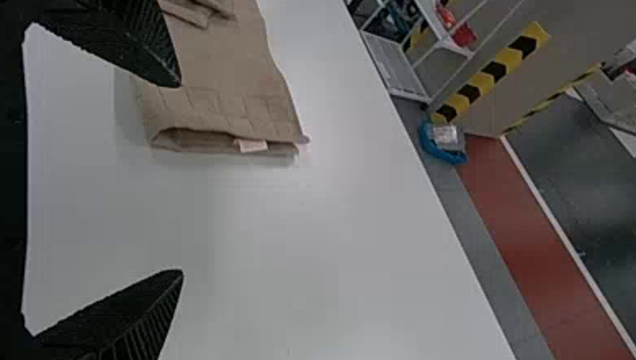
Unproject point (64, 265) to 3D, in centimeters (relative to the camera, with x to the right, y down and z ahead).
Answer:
(-16.8, 5.7, 23.7)

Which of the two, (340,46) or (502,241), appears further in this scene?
(502,241)

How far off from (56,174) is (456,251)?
16.81 inches

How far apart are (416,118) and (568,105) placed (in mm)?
3741

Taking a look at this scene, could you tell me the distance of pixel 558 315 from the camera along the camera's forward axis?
192.0cm

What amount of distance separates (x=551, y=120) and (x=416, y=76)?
2463 mm

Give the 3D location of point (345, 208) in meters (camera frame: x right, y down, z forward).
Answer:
(0.031, 0.032, 0.394)

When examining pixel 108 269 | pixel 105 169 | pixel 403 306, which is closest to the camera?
pixel 108 269

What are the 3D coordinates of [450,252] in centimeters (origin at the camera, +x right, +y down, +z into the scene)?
(16.7, 9.2, 44.4)

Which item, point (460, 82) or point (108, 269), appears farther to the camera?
point (460, 82)

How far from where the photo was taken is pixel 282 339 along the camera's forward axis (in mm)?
284

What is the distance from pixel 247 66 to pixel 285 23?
0.158 m

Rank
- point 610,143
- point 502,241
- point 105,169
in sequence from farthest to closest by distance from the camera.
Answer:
point 610,143 → point 502,241 → point 105,169

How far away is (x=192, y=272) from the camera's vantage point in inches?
10.90

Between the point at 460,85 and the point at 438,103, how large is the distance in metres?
0.180

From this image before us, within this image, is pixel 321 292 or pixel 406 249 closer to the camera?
pixel 321 292

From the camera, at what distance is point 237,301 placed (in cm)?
28.2

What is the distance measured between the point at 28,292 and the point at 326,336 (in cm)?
21.3

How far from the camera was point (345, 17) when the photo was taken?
64.1cm

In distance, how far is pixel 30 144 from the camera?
0.267m

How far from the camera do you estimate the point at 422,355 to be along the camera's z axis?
0.342m

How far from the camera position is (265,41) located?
45.8cm

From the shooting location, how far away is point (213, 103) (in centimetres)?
35.7
